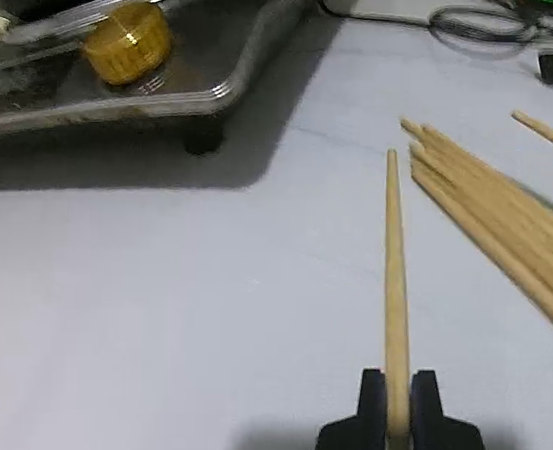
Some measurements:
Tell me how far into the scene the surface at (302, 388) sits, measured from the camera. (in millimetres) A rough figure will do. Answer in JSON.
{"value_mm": 146}
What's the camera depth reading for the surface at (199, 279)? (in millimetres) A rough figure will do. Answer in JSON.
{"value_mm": 192}
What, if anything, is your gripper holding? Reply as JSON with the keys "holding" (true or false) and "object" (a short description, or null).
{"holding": true, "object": "thin wooden stick"}
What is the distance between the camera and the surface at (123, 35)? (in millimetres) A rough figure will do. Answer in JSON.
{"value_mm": 179}
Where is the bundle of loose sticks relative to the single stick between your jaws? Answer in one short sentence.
The bundle of sticks is lying to the right of the single stick.
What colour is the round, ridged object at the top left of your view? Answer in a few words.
Golden yellow
